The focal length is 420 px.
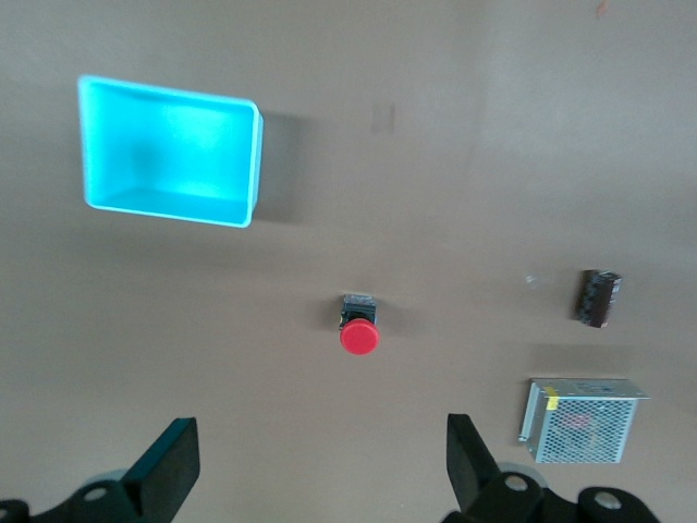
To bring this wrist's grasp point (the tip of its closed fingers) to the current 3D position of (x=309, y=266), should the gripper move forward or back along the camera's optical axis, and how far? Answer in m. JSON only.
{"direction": "forward", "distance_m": 0.307}

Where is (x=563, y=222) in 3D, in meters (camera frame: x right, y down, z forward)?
(0.235, -0.048, 0.467)

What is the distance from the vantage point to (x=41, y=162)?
1.395 ft

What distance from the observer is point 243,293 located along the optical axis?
0.478m

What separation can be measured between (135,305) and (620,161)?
55.6cm

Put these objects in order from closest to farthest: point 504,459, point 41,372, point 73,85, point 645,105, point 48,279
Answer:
point 73,85, point 645,105, point 48,279, point 41,372, point 504,459

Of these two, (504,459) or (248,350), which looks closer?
(248,350)

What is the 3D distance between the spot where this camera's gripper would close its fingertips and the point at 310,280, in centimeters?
31.8

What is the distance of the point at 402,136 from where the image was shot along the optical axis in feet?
1.415

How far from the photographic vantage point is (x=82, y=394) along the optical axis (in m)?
0.511

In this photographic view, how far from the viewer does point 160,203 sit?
1.328 feet

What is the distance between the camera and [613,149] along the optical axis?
443 mm

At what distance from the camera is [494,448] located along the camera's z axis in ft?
1.843

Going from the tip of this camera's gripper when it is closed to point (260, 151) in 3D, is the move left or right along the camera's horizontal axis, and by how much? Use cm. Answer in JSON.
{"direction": "left", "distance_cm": 8.0}

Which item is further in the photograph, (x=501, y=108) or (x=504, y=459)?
(x=504, y=459)

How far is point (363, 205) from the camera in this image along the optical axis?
45.2 cm

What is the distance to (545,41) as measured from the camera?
40.8cm

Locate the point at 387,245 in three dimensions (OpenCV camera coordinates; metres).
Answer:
(0.039, -0.023, 0.467)

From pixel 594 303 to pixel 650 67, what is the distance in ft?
0.821

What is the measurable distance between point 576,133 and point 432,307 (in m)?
0.240

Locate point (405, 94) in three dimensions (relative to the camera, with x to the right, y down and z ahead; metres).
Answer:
(0.053, -0.171, 0.418)

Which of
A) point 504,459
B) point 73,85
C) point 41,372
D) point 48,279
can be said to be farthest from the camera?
point 504,459

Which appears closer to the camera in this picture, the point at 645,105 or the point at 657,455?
the point at 645,105

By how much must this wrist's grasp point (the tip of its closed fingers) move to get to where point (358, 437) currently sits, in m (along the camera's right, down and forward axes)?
(0.019, 0.160, 0.383)

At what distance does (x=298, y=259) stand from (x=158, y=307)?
17.1 centimetres

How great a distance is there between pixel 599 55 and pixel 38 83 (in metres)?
0.547

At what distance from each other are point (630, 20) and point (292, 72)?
0.330m
